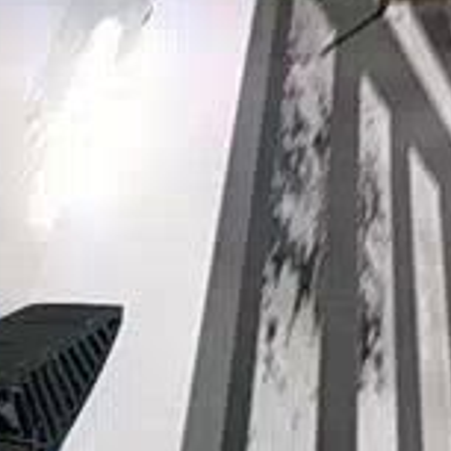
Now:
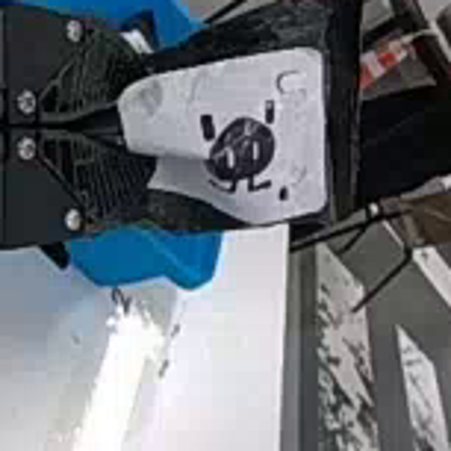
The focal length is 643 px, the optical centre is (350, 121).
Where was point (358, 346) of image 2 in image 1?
[321, 84]
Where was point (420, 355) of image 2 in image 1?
[376, 103]
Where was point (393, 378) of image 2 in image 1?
[349, 118]
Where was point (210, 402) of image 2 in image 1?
[184, 53]
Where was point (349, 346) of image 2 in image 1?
[312, 83]
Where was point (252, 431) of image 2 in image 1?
[216, 85]
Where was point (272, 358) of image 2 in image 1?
[239, 37]
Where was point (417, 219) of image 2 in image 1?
out of view
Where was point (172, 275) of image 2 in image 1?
out of view
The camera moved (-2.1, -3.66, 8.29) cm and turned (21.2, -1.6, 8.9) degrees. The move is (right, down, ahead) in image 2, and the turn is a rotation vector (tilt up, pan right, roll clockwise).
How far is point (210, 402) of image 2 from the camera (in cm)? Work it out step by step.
Match in image 1: (184, 53)
Lens distortion: small
Corrected for the turn = (184, 53) rotated by (-21.2, 1.6, -8.9) degrees = (208, 320)
Parallax in y = 320 - 402 = -82 px
Pixels from centre = 320 - 121 = 199 px
Depth = (focal length * move down - pixels from centre * move ahead) / parallax = (643 * (-3.66) - 199 * 8.29) / (-82) = (-2353.38 - 1649.71) / (-82) = -4003.09 / (-82) = 48.8 cm
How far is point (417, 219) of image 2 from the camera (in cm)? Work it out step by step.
Match in image 1: out of view, so can't triangulate
Estimated depth ≈ 259.9 cm
